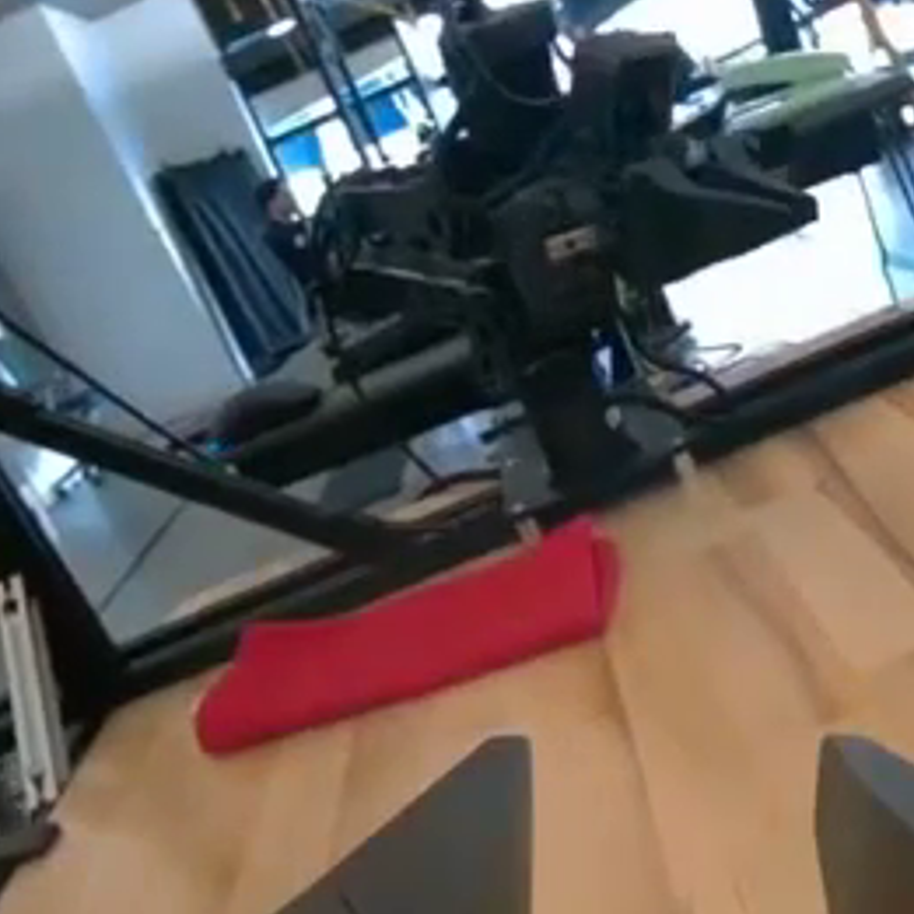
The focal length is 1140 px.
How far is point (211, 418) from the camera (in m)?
1.145
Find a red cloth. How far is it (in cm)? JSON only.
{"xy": [323, 670], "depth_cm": 63.8}
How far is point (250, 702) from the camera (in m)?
0.627
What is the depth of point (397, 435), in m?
1.104
